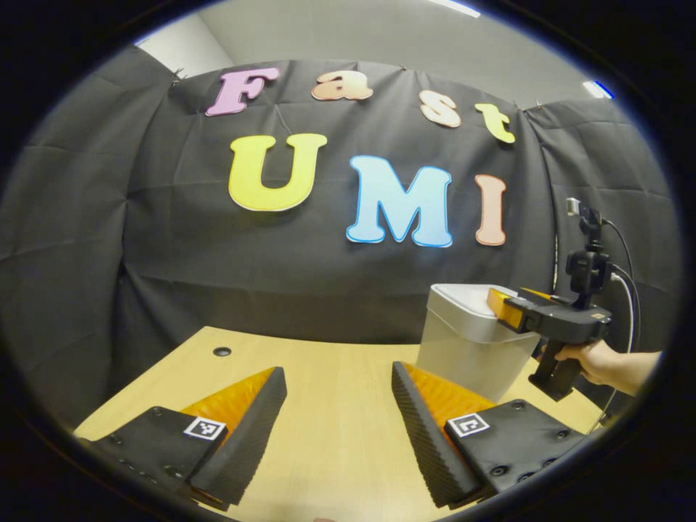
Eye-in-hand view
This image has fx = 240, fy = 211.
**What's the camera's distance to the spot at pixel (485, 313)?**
0.329 meters

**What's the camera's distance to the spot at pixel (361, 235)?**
0.786 meters

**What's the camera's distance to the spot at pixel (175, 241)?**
0.690 meters

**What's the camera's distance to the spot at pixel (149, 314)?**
0.702 meters

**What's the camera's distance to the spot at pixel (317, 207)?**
0.757 meters

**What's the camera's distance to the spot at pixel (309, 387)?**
0.514 meters

